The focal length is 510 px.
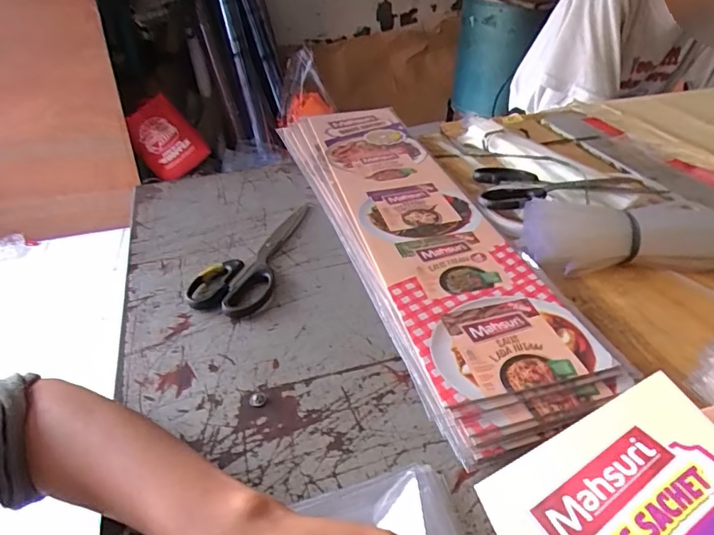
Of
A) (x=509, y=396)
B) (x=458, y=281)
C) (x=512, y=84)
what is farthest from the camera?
(x=512, y=84)

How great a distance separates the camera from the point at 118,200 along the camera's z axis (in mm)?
1946

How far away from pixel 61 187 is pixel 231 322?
1.743 m

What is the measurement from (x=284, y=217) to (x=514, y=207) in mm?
246

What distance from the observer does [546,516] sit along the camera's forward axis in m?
0.271

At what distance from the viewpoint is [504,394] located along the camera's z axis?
1.086 ft

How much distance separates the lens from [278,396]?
0.365m

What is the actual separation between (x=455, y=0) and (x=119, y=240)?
6.353ft

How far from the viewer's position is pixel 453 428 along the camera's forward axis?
0.318m

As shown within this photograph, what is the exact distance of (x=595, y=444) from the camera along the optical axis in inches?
11.13

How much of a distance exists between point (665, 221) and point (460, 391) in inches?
9.91

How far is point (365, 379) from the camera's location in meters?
0.378

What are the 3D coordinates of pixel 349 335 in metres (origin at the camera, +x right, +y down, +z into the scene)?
(-0.006, 0.055, 0.415)

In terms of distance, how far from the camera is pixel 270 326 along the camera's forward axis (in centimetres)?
42.6

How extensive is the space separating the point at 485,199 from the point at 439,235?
0.076 m

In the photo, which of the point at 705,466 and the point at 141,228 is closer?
the point at 705,466

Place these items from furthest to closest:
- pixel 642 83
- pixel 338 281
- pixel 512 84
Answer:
pixel 512 84, pixel 642 83, pixel 338 281

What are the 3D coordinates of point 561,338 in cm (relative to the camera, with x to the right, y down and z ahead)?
(14.8, 5.1, 36.7)

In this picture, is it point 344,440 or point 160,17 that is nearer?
point 344,440

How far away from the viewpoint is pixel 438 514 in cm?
28.8

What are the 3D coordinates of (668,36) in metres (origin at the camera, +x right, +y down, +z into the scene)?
(0.573, -0.425, 0.934)

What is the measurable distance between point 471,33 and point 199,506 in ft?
6.787
